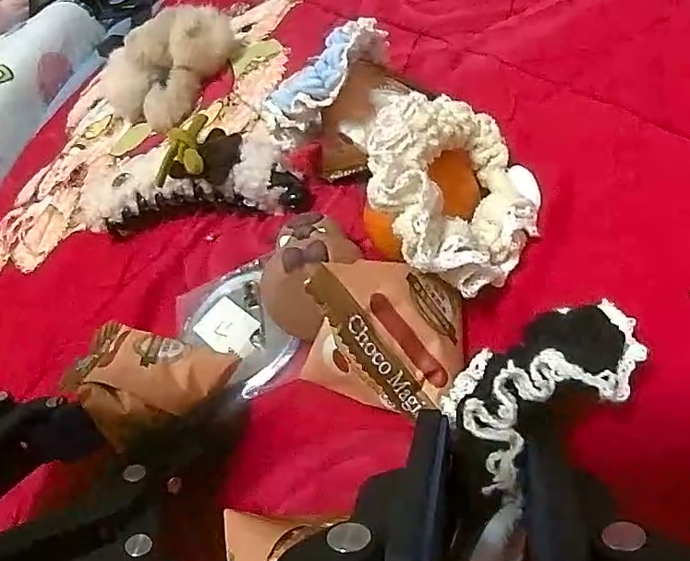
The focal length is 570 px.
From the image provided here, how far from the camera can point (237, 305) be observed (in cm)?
21.1

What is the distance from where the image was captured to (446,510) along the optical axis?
0.096 m

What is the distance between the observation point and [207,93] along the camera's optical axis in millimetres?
371

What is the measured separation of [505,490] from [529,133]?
136 millimetres

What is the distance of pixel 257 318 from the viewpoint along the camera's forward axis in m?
0.202

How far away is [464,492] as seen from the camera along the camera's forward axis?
108mm

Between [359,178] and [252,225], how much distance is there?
52 millimetres

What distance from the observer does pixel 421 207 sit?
13.3 centimetres

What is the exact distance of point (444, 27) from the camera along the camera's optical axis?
0.910 feet

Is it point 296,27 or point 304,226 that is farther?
point 296,27

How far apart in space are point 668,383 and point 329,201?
15.2cm

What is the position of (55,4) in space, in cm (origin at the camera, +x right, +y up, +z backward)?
(-44.0, 38.0, -67.4)

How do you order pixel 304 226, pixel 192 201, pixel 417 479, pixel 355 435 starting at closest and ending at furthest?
pixel 417 479, pixel 355 435, pixel 304 226, pixel 192 201

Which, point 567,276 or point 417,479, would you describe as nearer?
point 417,479

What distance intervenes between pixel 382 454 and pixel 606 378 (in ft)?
0.214

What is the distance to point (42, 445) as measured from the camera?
0.164 metres

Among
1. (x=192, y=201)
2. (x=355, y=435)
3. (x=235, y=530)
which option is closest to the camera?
(x=235, y=530)

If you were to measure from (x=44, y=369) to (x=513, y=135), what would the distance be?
0.807ft

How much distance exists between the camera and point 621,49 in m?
0.200

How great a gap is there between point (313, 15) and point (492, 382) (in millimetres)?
340

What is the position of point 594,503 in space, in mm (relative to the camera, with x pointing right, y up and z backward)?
(40, -38, -83)

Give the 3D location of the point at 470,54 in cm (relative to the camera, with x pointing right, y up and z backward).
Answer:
(5.6, 10.8, -25.1)

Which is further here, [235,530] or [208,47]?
[208,47]
